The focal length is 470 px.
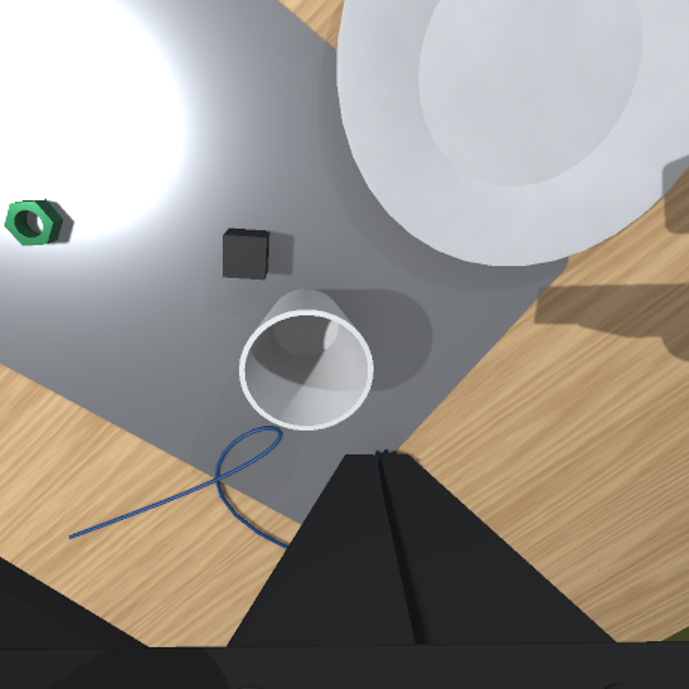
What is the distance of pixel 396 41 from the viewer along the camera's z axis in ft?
0.84

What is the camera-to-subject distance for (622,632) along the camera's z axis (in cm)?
48.4

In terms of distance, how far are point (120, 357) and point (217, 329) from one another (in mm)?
73

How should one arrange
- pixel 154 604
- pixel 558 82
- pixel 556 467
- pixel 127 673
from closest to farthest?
1. pixel 127 673
2. pixel 558 82
3. pixel 556 467
4. pixel 154 604

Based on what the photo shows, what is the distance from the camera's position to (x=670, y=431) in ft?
1.28

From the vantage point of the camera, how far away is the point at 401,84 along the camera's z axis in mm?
266

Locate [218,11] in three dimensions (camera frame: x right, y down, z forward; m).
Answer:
(-0.069, -0.183, 0.251)

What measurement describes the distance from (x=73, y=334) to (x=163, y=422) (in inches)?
3.52

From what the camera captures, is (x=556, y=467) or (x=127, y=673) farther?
(x=556, y=467)

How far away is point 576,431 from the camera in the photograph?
15.08 inches

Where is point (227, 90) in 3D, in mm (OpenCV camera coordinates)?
(-68, -147, 266)

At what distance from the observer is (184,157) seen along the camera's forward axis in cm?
27.8

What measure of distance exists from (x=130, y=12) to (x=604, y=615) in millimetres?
619

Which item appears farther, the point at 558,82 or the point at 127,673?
the point at 558,82

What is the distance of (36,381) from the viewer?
32.6 centimetres

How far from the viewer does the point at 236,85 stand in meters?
0.27

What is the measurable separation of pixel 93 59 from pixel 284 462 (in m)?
0.29
